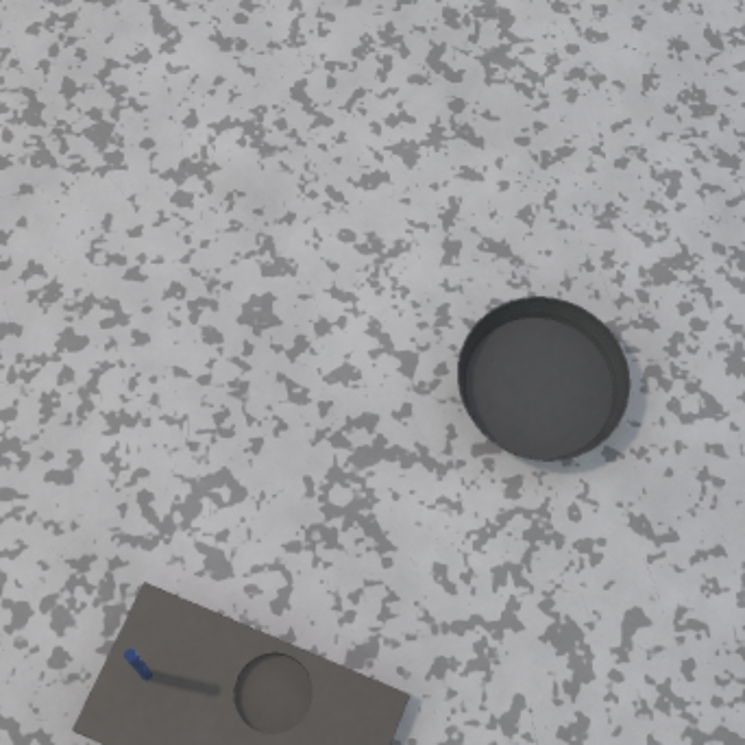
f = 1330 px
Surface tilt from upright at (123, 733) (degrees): 90 deg
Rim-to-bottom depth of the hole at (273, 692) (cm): 0.7 cm
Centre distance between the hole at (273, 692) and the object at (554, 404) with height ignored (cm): 22.5 cm
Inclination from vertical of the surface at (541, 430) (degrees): 90 deg
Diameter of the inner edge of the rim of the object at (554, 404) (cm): 9.6 cm
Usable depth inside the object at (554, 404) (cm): 1.7 cm
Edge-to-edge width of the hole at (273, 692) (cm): 4.0 cm
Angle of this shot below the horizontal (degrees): 70 deg
